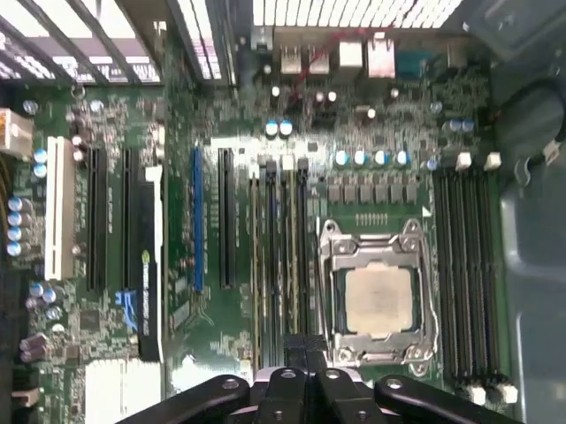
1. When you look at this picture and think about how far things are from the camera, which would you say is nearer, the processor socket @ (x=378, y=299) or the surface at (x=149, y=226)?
the surface at (x=149, y=226)
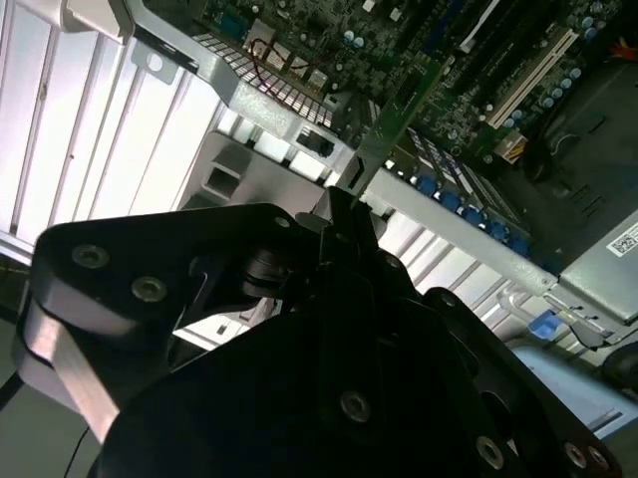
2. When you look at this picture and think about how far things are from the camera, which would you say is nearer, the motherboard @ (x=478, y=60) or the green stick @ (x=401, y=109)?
the green stick
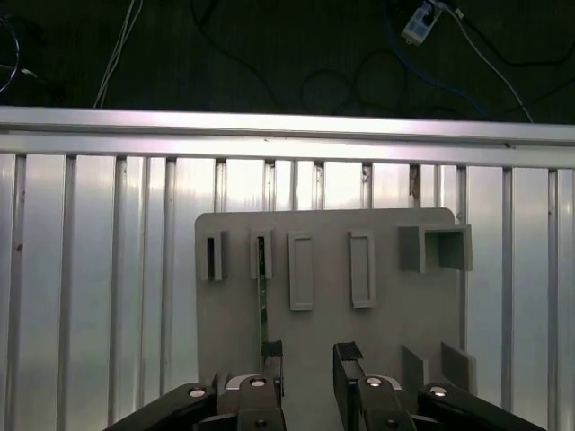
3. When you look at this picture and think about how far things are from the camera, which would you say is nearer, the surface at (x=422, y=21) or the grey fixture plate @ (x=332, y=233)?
the grey fixture plate @ (x=332, y=233)
